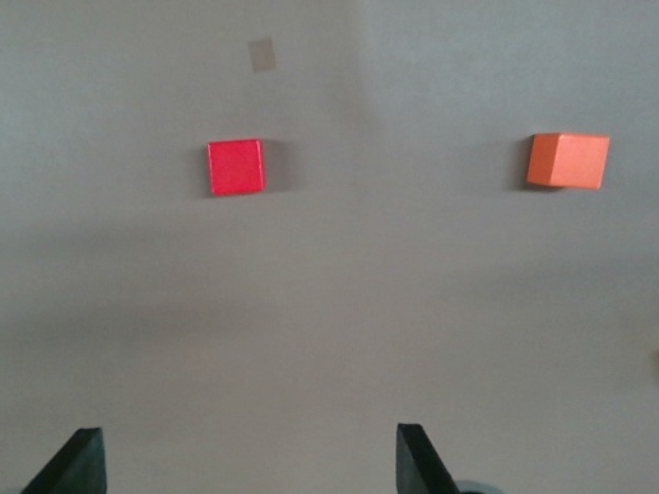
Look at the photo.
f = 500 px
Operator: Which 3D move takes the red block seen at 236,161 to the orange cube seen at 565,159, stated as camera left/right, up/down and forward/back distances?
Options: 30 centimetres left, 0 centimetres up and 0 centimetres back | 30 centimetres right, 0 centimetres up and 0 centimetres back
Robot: 30 centimetres right, 0 centimetres up and 0 centimetres back
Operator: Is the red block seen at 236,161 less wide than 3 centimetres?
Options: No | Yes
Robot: No
